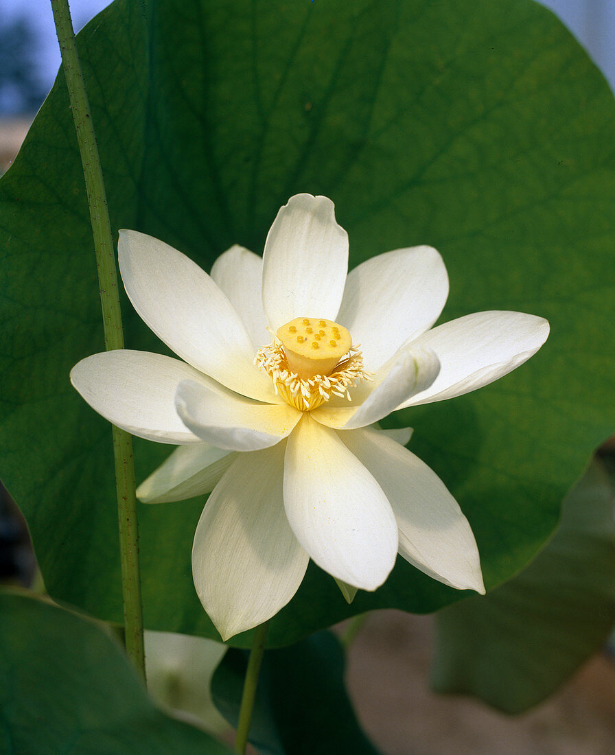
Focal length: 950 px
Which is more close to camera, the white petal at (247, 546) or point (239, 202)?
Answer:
white petal at (247, 546)
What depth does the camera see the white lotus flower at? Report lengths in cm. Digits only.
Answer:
37.6
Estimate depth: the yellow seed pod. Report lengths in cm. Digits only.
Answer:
36.5
